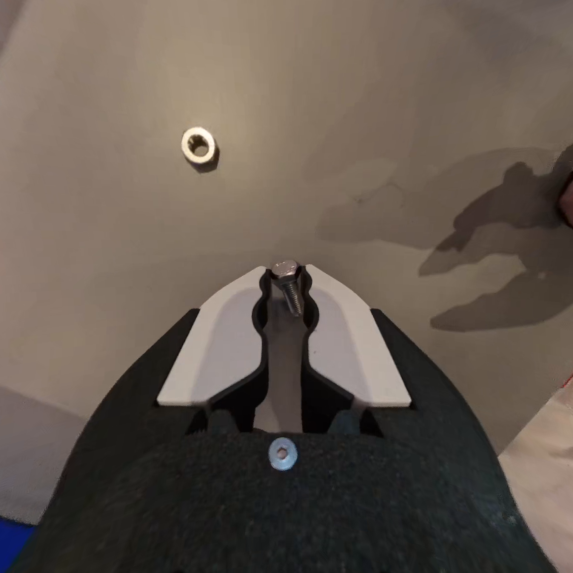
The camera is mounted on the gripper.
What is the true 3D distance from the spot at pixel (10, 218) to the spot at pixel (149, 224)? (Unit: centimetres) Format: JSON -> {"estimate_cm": 6.8}
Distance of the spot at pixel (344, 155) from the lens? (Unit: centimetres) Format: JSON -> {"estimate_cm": 14.3}
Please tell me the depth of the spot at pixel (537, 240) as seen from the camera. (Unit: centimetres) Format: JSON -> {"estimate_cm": 17.5}
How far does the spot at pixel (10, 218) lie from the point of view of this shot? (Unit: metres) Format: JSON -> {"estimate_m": 0.126}
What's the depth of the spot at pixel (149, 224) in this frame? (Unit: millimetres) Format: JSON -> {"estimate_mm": 136}
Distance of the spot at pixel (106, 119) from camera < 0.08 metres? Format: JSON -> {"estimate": false}
